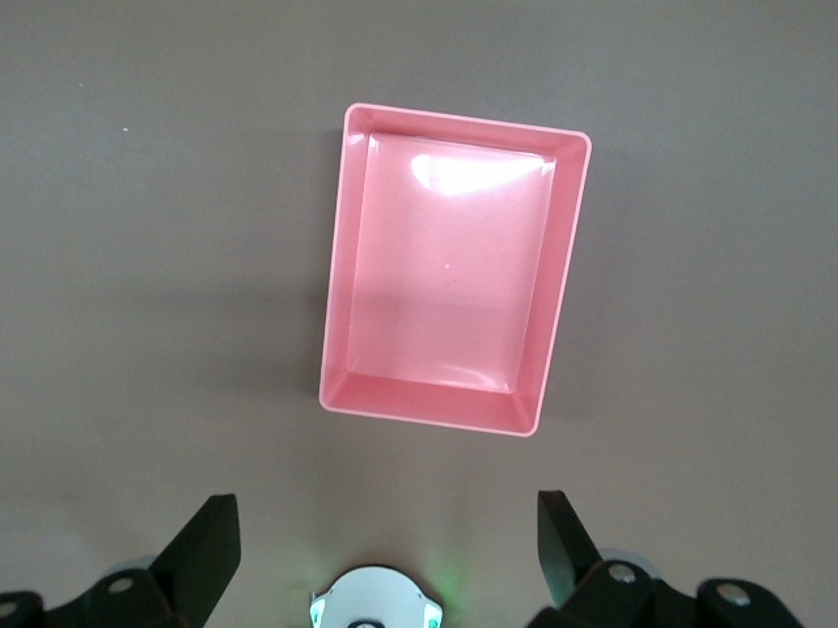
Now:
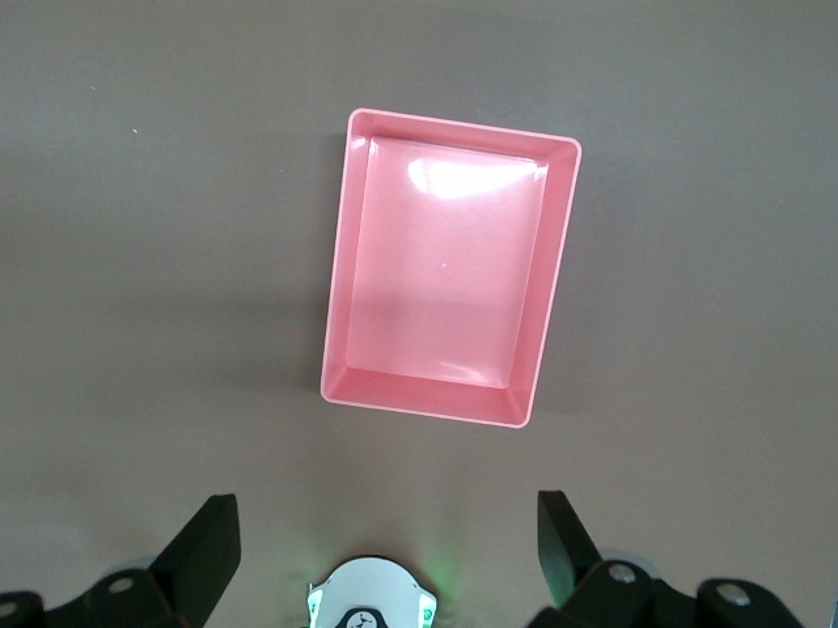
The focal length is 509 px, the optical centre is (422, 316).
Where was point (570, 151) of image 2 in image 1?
[579, 145]
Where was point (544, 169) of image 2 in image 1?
[551, 164]
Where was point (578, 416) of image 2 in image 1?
[587, 422]
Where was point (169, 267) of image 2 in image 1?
[163, 269]
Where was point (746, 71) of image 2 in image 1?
[767, 58]
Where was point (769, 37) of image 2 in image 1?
[792, 21]
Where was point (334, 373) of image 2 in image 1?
[334, 379]
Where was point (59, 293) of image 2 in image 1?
[51, 297]
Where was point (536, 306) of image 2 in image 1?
[543, 309]
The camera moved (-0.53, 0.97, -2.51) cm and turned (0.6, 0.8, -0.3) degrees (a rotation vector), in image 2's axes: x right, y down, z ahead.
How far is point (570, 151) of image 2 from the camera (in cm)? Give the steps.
Match in image 1: (579, 145)
Lens distortion: small
Without the rotation = (579, 145) rotated by (-0.6, -0.8, 0.3) degrees = (572, 152)
Disparity in x = 572 - 570 = 2 px, too small to triangulate
Depth ≈ 53.5 cm
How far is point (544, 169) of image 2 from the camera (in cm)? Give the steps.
Match in image 1: (551, 164)
Lens distortion: small
Without the rotation = (551, 164) rotated by (-0.6, -0.8, 0.3) degrees = (544, 171)
Disparity in y = 171 - 169 = 2 px, too small to triangulate
Depth ≈ 61.4 cm
